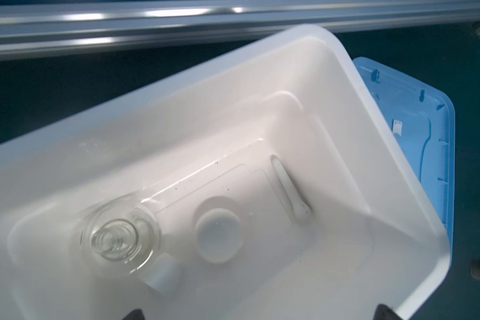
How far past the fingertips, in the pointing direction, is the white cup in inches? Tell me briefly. Around 5.4 inches forward.
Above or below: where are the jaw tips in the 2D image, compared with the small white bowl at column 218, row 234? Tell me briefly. In the 2D image, the jaw tips are below the small white bowl at column 218, row 234.
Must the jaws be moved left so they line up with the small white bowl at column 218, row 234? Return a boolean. true
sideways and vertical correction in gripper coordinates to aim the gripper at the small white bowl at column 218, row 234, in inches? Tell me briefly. It's 1.9 inches to the left and 4.2 inches down.
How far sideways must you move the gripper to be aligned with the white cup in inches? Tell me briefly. Something like 4.2 inches to the left.
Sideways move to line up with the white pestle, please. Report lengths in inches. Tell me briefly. Looks like 2.0 inches to the right.
